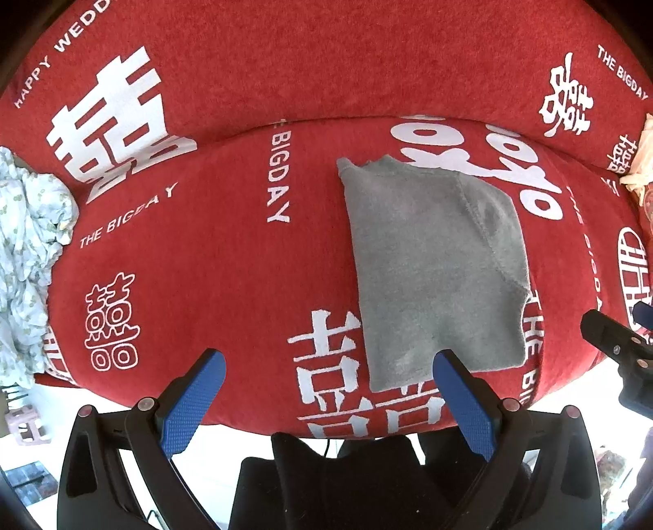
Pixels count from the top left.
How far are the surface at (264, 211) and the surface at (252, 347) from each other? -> approximately 20.1 cm
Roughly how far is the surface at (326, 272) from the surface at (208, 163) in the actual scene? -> approximately 31.3 cm
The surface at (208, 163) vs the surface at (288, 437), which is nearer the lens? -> the surface at (288, 437)
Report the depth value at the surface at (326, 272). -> approximately 33.5 cm
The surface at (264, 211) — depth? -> approximately 36.9 cm
